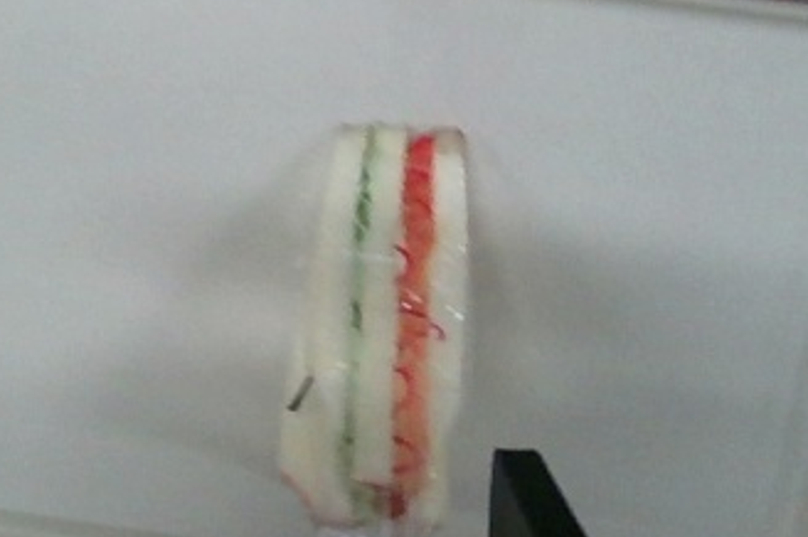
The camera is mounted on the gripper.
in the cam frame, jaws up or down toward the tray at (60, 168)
up
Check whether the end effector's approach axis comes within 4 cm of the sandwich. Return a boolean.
False
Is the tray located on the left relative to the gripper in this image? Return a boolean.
True
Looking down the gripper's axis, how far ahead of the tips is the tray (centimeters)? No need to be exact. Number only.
22
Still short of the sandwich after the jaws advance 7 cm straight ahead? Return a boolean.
True
